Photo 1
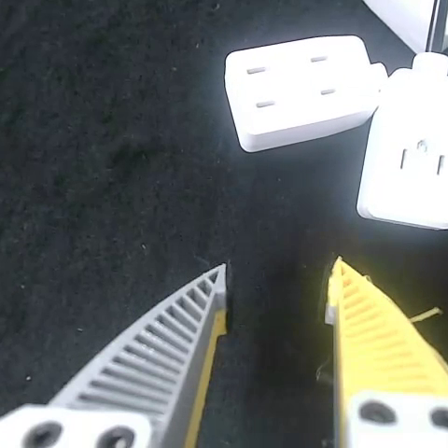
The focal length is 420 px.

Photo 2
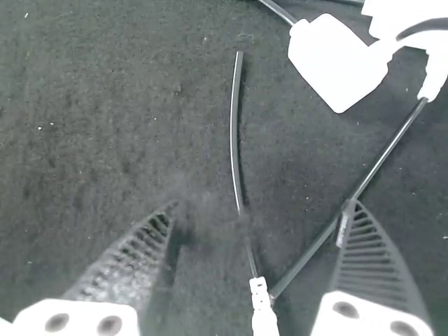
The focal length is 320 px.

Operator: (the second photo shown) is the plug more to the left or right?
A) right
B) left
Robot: A) right
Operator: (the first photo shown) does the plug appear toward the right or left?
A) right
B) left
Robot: A) right
